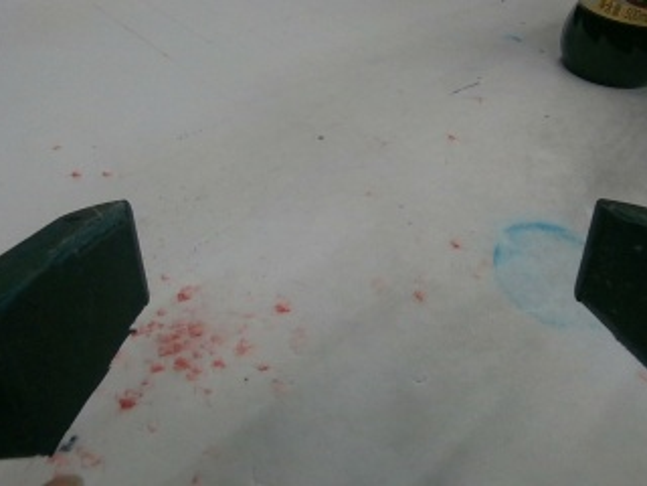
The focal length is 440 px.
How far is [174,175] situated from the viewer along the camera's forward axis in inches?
7.36

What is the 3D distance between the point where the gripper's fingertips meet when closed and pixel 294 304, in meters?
0.042

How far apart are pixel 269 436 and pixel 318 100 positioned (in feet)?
0.568

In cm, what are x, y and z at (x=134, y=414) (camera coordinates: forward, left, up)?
(11.9, 5.1, -4.6)

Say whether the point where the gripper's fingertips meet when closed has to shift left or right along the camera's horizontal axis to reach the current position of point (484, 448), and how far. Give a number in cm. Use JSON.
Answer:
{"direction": "right", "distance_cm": 2.9}

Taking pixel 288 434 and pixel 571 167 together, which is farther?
pixel 571 167

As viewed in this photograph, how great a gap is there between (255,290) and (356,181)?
0.226 ft

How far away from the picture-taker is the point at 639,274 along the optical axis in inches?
2.74

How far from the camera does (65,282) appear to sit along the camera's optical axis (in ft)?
0.213

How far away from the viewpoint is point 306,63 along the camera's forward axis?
26.0cm

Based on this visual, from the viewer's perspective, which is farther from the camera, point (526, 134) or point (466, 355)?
point (526, 134)

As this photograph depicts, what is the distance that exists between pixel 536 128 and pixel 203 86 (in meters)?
0.178

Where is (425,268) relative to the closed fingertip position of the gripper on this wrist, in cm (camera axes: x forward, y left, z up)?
(4.3, -2.3, -0.3)

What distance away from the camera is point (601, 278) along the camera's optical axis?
0.256 ft

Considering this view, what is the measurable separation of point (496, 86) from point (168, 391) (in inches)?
9.10

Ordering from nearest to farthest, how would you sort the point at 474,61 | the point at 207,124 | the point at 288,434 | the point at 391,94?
the point at 288,434
the point at 207,124
the point at 391,94
the point at 474,61

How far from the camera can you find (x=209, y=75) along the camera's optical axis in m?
0.248

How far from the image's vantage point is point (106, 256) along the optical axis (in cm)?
7.4

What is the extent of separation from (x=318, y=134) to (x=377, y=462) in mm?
148

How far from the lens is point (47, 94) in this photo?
23.0 centimetres

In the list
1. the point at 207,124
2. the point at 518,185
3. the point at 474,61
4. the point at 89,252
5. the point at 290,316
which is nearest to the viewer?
the point at 89,252

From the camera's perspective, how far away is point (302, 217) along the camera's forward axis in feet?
0.559

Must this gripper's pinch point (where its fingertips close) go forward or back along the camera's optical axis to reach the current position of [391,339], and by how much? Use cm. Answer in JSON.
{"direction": "forward", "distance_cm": 2.3}

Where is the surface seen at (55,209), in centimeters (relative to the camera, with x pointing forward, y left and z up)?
(17.2, 10.3, 1.3)

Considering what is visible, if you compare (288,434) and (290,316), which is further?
(290,316)

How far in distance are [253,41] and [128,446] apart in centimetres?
24.8

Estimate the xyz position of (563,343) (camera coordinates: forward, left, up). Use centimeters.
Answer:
(13.4, -7.6, -3.2)
